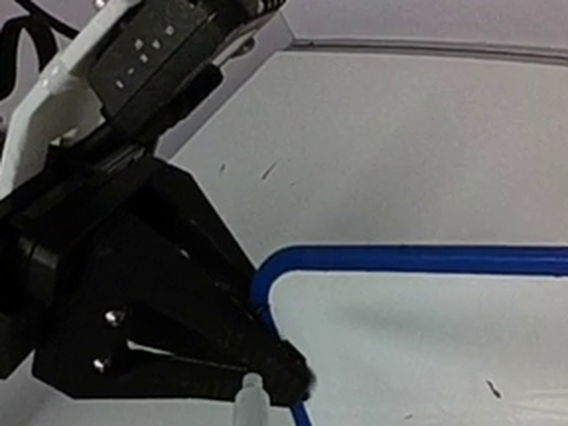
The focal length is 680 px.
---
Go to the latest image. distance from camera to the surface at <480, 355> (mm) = 172
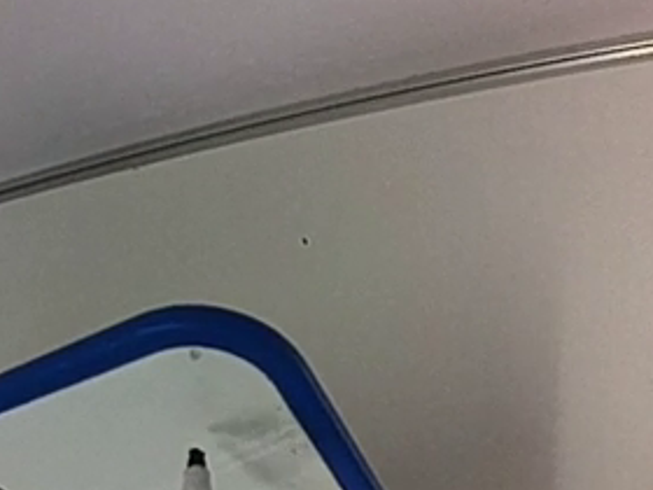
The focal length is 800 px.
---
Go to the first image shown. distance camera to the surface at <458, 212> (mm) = 495
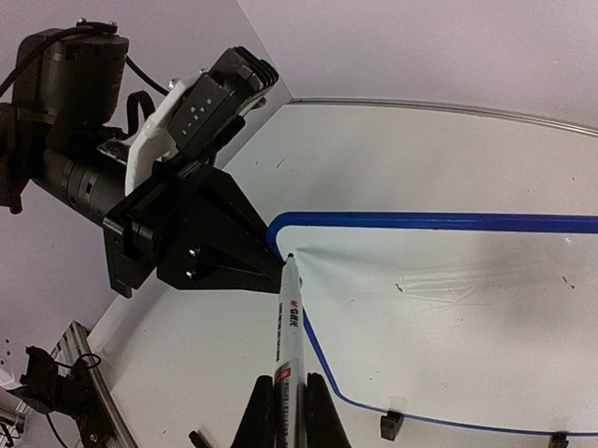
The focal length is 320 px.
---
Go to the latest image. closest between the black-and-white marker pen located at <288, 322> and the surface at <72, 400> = black-and-white marker pen located at <288, 322>
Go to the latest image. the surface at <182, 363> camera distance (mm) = 412
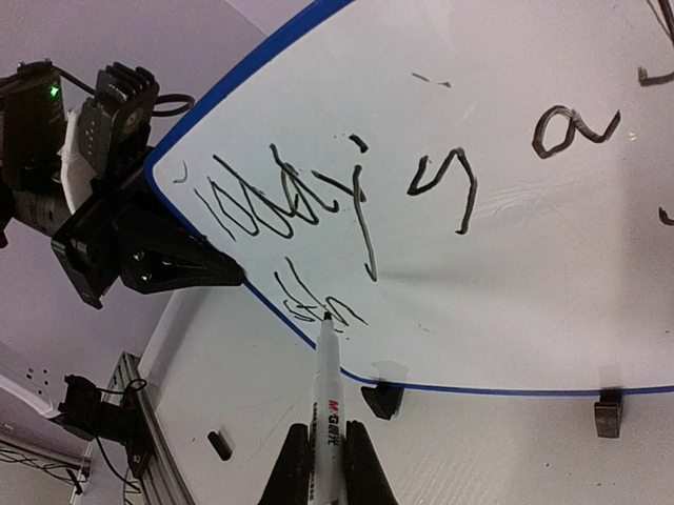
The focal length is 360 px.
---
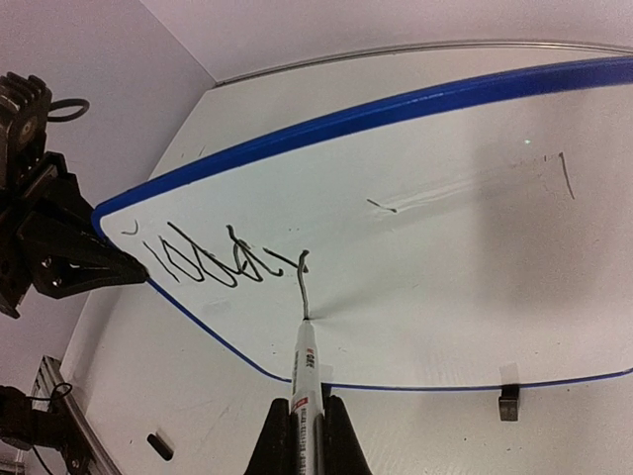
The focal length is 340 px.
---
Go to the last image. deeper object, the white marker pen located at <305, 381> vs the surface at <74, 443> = surface at <74, 443>
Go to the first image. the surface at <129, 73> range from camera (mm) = 171
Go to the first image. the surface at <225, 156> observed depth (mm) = 705
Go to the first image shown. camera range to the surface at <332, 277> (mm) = 183
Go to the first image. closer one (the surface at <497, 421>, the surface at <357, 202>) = surface at <497, 421>
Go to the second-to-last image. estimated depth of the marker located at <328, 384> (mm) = 110
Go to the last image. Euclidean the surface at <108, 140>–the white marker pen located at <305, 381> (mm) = 691
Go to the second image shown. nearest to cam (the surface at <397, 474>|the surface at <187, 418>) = surface at <187, 418>
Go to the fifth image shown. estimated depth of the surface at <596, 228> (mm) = 89
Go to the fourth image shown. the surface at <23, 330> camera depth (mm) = 528
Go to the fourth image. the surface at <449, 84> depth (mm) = 83
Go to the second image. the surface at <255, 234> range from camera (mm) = 485
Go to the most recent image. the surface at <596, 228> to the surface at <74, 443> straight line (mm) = 650
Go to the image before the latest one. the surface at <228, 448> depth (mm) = 357
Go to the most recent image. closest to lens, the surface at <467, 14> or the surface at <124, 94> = surface at <467, 14>
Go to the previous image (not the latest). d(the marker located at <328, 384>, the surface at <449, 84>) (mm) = 94
